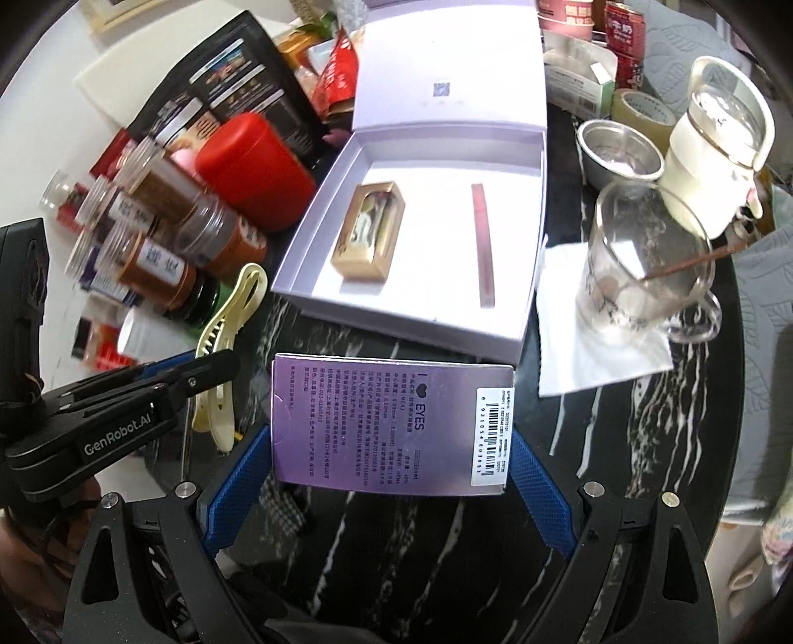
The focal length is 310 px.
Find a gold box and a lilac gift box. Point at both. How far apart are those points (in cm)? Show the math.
Gold box: pixel (370, 229), depth ≈ 26.9 cm
Lilac gift box: pixel (450, 101), depth ≈ 24.5 cm
Offset across the image ≈ 16.8 cm
Depth offset = 26.9 - 24.5 = 2.4 cm
Straight-line distance = sqrt(offset across the image^2 + depth offset^2) = sqrt(16.8^2 + 2.4^2) = 17.0 cm
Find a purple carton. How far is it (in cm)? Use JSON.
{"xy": [356, 425], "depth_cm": 10.4}
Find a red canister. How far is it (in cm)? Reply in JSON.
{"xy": [243, 162], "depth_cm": 26.0}
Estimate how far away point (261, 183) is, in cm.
29.3
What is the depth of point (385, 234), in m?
0.276
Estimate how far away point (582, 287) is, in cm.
19.9
